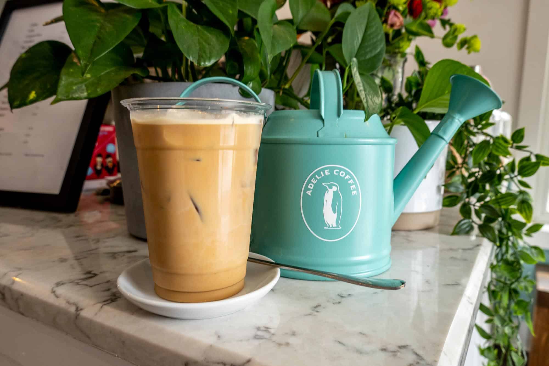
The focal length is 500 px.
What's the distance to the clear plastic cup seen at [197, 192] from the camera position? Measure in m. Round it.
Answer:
0.32 m
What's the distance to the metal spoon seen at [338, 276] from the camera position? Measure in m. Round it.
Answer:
0.36 m
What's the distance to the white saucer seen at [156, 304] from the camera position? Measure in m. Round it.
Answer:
0.32 m
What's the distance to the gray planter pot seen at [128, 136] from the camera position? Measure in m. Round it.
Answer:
0.49 m
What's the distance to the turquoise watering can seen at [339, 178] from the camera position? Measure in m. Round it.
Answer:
0.39 m
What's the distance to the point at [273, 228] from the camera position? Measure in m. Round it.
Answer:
0.41 m
